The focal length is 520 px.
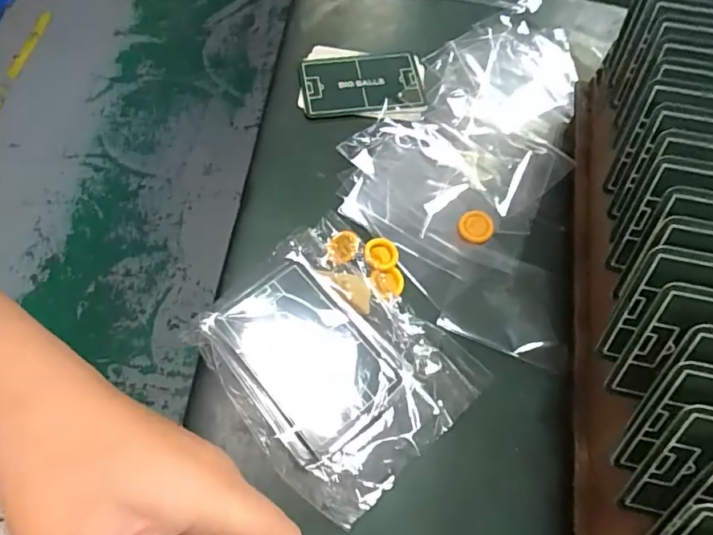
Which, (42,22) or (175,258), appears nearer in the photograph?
(175,258)

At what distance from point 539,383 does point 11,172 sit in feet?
4.376

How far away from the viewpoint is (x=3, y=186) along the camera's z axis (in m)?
1.161

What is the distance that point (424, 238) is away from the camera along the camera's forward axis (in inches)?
12.46

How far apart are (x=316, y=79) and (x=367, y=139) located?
62mm

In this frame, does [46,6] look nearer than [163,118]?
No

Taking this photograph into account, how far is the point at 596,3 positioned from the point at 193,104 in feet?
3.596

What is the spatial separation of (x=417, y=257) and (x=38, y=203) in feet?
3.734

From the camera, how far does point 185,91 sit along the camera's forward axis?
1336 mm

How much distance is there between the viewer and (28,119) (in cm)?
128.9

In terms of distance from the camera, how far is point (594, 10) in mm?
443

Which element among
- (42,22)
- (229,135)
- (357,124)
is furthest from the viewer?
(42,22)

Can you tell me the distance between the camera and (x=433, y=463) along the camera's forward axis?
0.259 metres

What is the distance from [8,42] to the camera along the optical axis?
138.0 cm

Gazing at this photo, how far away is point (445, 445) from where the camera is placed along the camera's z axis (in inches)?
10.30

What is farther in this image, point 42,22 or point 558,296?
point 42,22

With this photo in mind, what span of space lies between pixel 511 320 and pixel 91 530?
8.99 inches

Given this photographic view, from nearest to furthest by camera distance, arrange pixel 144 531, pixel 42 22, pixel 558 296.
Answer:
pixel 144 531, pixel 558 296, pixel 42 22

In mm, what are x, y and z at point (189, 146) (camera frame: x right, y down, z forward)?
(-413, -300, 1250)

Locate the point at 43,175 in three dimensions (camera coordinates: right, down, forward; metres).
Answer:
(-0.750, -0.221, 1.181)

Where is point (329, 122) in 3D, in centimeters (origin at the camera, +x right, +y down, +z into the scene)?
(-1.9, -9.9, 35.3)

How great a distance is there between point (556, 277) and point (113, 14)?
5.443 ft

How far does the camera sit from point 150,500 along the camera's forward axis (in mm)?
167
